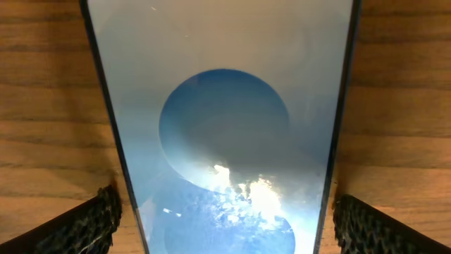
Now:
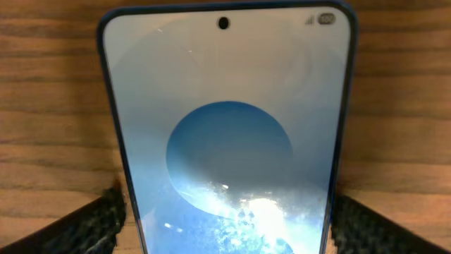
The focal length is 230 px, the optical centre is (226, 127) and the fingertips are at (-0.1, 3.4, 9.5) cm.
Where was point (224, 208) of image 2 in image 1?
[220, 183]
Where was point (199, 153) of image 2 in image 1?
[193, 125]
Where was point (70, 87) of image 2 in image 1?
[55, 57]
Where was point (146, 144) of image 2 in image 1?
[138, 119]
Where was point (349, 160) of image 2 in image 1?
[349, 134]
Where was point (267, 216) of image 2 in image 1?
[265, 192]
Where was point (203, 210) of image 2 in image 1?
[198, 186]
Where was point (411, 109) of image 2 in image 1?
[415, 79]
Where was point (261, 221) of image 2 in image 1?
[258, 197]
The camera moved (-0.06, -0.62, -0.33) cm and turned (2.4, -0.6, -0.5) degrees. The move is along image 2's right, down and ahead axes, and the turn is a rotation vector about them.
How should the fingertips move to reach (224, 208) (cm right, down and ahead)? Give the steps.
Match in image 1: (220, 183)
Lens distortion: small
Corrected for the turn = (220, 183) rotated by (-2.4, 0.6, 0.5) degrees = (222, 193)
Shift in y = 193 - 208 = -15 px
Pixels from centre = 193 - 127 = 66 px
Depth = (focal length * move down - pixels from centre * move ahead) / shift = (230 * (-0.62) - 66 * (-0.33)) / (-15) = (-142.6 - (-21.78)) / (-15) = -120.82 / (-15) = 8.1 cm
Right of the camera = (x - centre x) * depth / focal length = (224 - 226) * 8.1 / 230 = -0.1 cm
Down from the camera = (y - centre y) * depth / focal length = (208 - 127) * 8.1 / 230 = 2.9 cm
From the fingertips = (right, down, depth) - fingertips = (-0.1, 2.9, 8.1) - (-0.1, 3.4, 9.5) = (0.0, -0.5, -1.4) cm
Between the fingers? maybe
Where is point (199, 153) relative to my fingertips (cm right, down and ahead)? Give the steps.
Match in image 1: (193, 125)
Lens distortion: small
Corrected for the turn = (193, 125) rotated by (-2.4, 0.6, 0.5) degrees = (195, 134)
Shift in y = 134 - 153 = -19 px
Pixels from centre = 134 - 127 = 7 px
Depth = (focal length * move down - pixels from centre * move ahead) / shift = (230 * (-0.62) - 7 * (-0.33)) / (-19) = (-142.6 - (-2.31)) / (-19) = -140.29 / (-19) = 7.4 cm
Right of the camera = (x - centre x) * depth / focal length = (199 - 226) * 7.4 / 230 = -0.9 cm
Down from the camera = (y - centre y) * depth / focal length = (153 - 127) * 7.4 / 230 = 0.8 cm
From the fingertips = (right, down, depth) - fingertips = (-0.9, 0.8, 7.4) - (-0.1, 3.4, 9.5) = (-0.8, -2.6, -2.1) cm
Between the fingers? no
